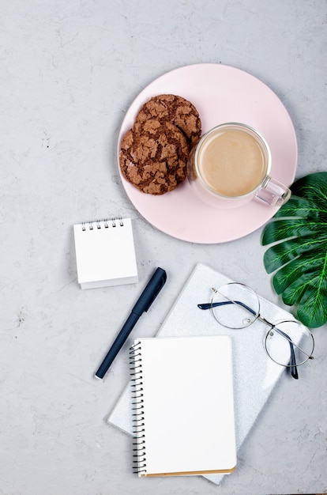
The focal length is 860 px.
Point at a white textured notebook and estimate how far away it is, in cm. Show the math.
Position in the image: (242, 344)
Edge pixels: (204, 265), (231, 475)
Apparent span = √((231 − 204)² + (475 − 265)²) = 212 px
Actual span ≈ 23.8 cm
Depth = focal length × actual span / apparent span = 860 × 23.8 / 212 = 96.5 cm
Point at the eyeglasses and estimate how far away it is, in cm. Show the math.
Position in the image: (278, 334)
Edge pixels: (212, 289), (313, 358)
Apparent span = √((313 − 212)² + (358 − 289)²) = 122 px
Actual span ≈ 13.8 cm
Depth = focal length × actual span / apparent span = 860 × 13.8 / 122 = 97.3 cm
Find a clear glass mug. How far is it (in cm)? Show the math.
Position in the image: (234, 168)
Edge pixels: (194, 146), (288, 198)
Apparent span = √((288 − 194)² + (198 − 146)²) = 107 px
Actual span ≈ 11.3 cm
Depth = focal length × actual span / apparent span = 860 × 11.3 / 107 = 90.8 cm
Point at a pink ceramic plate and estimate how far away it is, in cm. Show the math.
Position in the image: (214, 111)
Edge pixels: (193, 240), (238, 69)
Apparent span = √((238 − 193)² + (240 − 69)²) = 177 px
Actual span ≈ 19.2 cm
Depth = focal length × actual span / apparent span = 860 × 19.2 / 177 = 93.3 cm
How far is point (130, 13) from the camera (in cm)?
96.0
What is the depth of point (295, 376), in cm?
96.1
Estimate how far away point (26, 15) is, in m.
0.954
